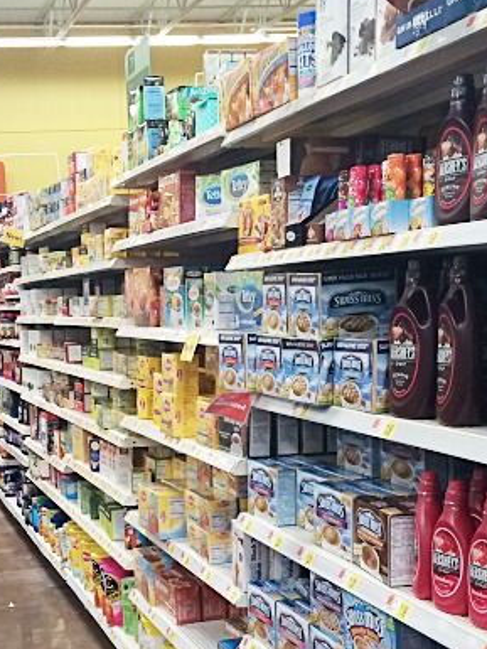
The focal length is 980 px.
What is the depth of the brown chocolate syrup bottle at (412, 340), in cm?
221.3
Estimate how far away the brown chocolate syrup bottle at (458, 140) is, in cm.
199.1
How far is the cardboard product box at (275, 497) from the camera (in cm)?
297.8
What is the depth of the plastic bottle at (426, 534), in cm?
220.5
